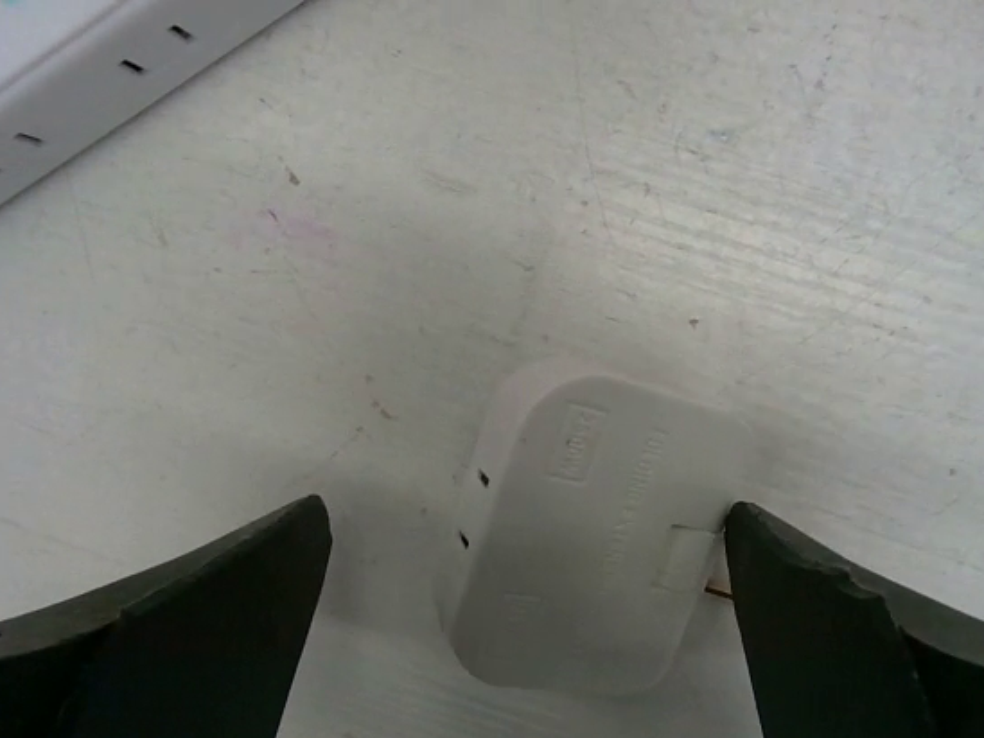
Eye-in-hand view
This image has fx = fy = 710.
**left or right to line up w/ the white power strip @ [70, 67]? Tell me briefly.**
Hmm, left.

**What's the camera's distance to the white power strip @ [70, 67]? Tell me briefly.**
The depth is 0.136 m.

